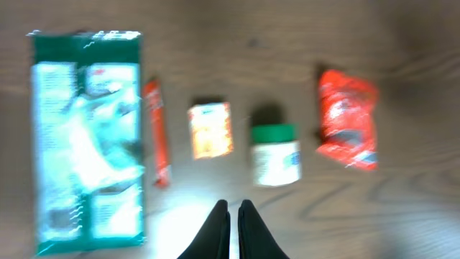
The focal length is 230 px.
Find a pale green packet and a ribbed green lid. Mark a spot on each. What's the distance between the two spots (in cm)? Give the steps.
Pale green packet: pixel (85, 67), depth ≈ 32.0 cm
Ribbed green lid: pixel (278, 133), depth ≈ 31.9 cm
Offset across the image ≈ 28.2 cm
Depth offset = 32.0 - 31.9 = 0.1 cm
Straight-line distance = √(offset across the image² + depth offset²) = √(28.2² + 0.1²) = 28.2 cm
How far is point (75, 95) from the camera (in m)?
0.313
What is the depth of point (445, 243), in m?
0.463
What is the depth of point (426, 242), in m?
0.454
